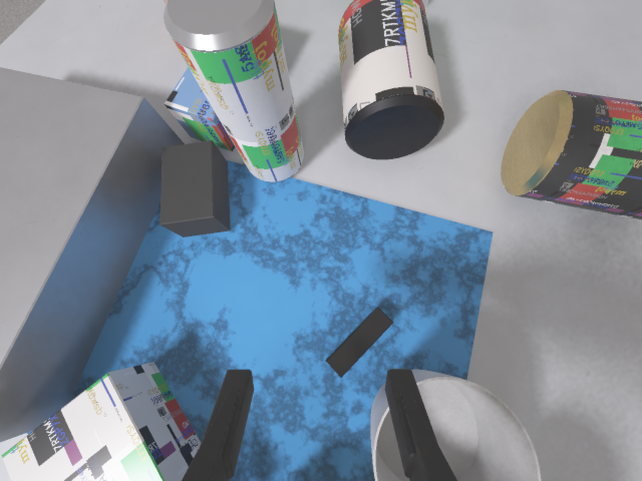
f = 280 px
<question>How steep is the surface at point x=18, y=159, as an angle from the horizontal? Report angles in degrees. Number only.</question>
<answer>0</answer>
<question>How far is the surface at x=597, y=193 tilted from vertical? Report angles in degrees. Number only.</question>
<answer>14</answer>
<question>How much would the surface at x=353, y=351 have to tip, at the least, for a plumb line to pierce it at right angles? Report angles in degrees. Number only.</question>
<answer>0</answer>
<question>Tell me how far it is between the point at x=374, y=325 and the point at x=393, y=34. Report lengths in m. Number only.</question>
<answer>0.20</answer>
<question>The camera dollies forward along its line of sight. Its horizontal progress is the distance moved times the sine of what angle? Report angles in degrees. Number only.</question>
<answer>16</answer>
